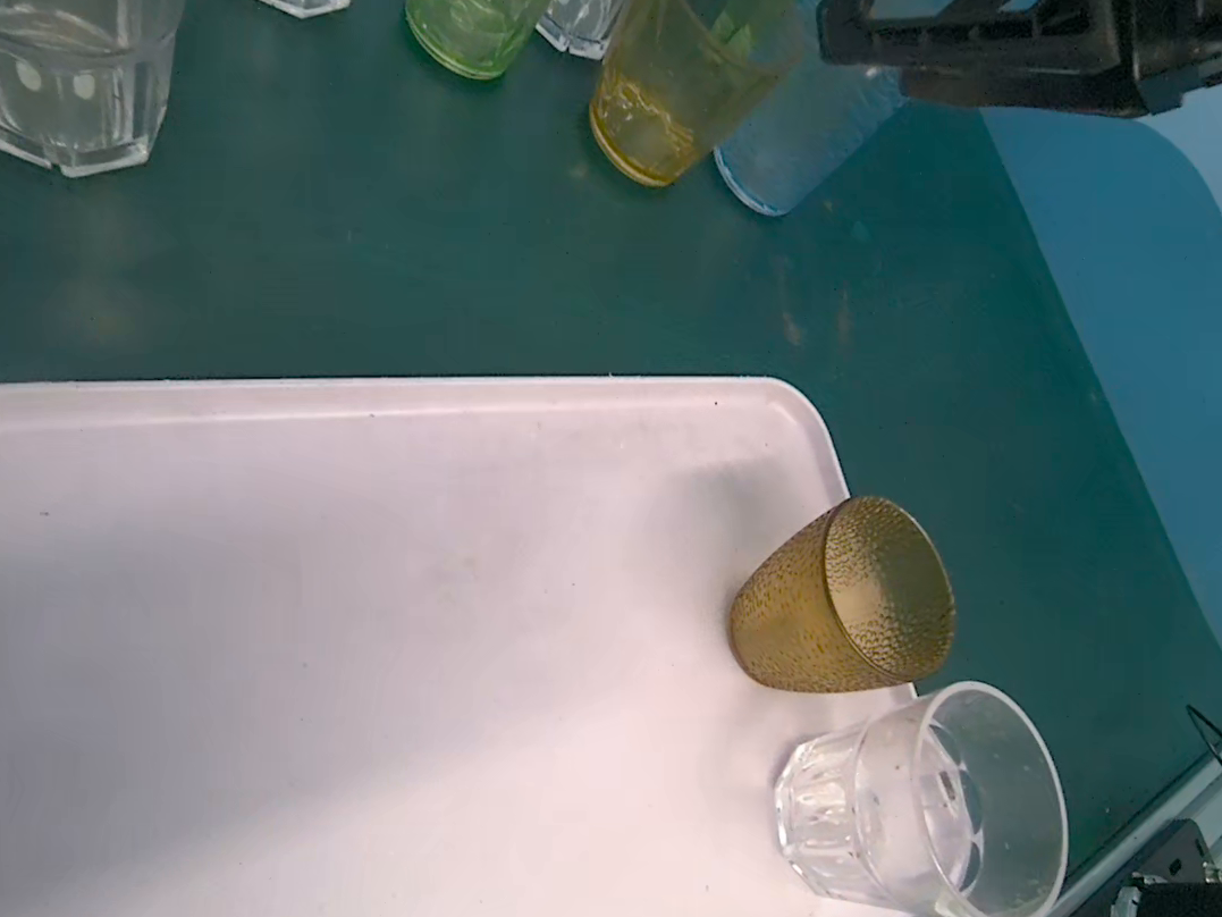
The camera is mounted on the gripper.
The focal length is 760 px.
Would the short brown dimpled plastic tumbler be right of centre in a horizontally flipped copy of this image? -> no
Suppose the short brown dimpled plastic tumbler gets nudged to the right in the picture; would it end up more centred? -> no
